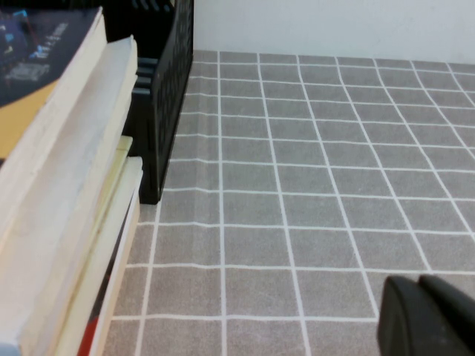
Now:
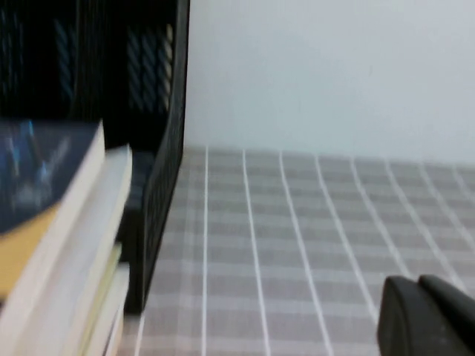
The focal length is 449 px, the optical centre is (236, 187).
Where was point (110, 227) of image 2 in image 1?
[116, 116]
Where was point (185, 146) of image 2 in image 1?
[196, 46]
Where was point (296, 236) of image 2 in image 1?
[314, 139]
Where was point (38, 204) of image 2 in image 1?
[35, 81]
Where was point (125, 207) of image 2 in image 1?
[133, 101]
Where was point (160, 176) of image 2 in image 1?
[169, 71]
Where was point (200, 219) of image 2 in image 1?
[214, 121]
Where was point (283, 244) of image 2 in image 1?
[300, 146]
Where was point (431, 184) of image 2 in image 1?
[459, 83]
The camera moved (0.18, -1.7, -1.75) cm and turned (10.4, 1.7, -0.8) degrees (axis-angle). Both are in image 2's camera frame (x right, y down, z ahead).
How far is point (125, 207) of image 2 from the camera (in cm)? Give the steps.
Match in image 1: (133, 101)
Lens distortion: small
With the camera's turn undone = (133, 101) rotated by (-10.4, -1.7, 0.8) degrees = (121, 182)
Shift in y = 182 − 207 = -25 px
Pixels from centre = 182 − 187 = -5 px
Depth = (focal length × move down − pixels from centre × move ahead) / shift = (449 × (-1.7) − (-5) × (-1.75)) / (-25) = (-763.3 − 8.75) / (-25) = -772.05 / (-25) = 30.9 cm
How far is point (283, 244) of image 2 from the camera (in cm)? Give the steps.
Match in image 1: (300, 146)
Lens distortion: small
With the camera's turn undone = (300, 146) rotated by (-10.4, -1.7, 0.8) degrees = (286, 229)
Shift in y = 229 − 244 = -15 px
Pixels from centre = 229 − 187 = 42 px
Depth = (focal length × move down − pixels from centre × move ahead) / shift = (449 × (-1.7) − 42 × (-1.75)) / (-15) = (-763.3 − (-73.5)) / (-15) = -689.8 / (-15) = 46.0 cm
